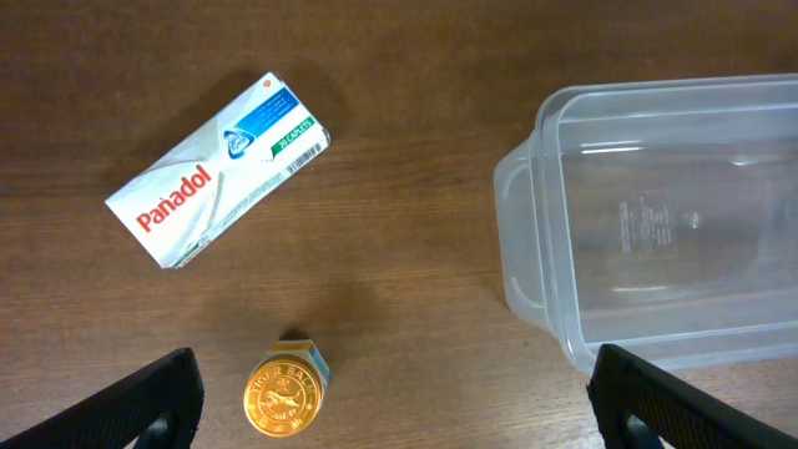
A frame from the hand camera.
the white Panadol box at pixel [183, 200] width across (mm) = 51
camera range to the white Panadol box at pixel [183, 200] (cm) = 23
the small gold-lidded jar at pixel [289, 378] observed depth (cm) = 20
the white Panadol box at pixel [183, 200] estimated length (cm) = 12
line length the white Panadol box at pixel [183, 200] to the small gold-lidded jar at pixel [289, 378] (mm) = 115
